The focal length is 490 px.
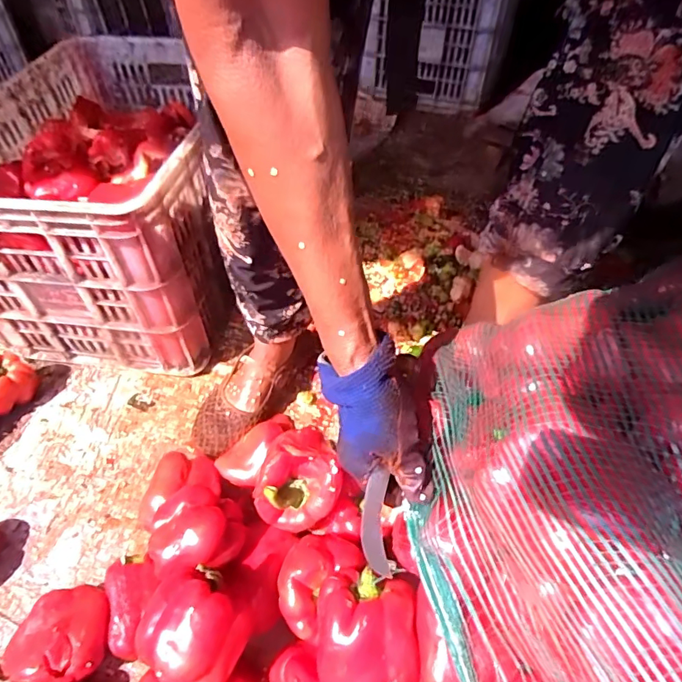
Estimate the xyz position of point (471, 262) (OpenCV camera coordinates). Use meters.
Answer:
(0.228, -0.135, 0.876)

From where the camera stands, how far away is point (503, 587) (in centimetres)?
32.5

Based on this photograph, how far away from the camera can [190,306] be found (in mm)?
680

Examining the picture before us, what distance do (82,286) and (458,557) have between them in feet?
1.799

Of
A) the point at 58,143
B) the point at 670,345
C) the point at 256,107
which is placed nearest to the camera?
the point at 256,107

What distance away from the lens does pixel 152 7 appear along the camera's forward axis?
1.514 m

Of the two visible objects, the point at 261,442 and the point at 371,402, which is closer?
the point at 371,402

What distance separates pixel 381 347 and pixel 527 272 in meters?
0.243

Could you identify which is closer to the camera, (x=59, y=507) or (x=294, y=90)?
(x=294, y=90)

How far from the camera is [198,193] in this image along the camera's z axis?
67.4cm

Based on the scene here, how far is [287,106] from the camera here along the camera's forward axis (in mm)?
278

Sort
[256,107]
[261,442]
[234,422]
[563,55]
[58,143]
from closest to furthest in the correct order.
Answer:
1. [256,107]
2. [563,55]
3. [261,442]
4. [234,422]
5. [58,143]

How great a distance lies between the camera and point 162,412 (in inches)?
27.54

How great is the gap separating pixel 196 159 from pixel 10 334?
41.6 centimetres

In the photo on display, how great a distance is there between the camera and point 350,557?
0.467m

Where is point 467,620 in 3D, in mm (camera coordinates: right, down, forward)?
(92, 203, 342)

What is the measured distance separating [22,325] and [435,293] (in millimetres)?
649

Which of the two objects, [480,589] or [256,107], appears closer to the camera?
[256,107]

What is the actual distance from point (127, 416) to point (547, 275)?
581 mm

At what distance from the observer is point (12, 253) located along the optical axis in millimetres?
613

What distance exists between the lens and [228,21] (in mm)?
250

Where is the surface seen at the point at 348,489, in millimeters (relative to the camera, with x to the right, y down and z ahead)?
(9, 171, 546)

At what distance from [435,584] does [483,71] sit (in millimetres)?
1237
